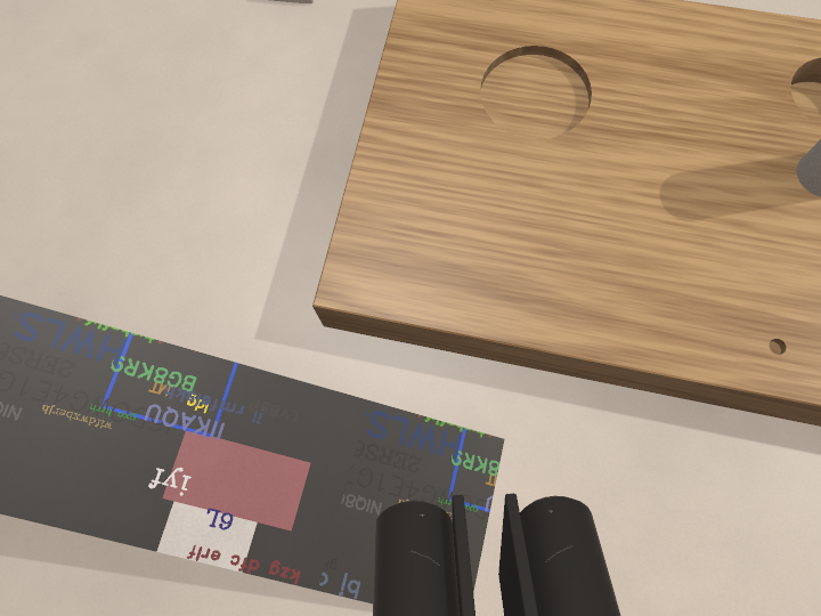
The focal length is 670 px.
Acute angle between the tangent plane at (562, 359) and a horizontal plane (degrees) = 88
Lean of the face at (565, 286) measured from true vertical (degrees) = 90
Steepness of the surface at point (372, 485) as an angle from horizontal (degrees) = 15
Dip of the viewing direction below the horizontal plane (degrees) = 71
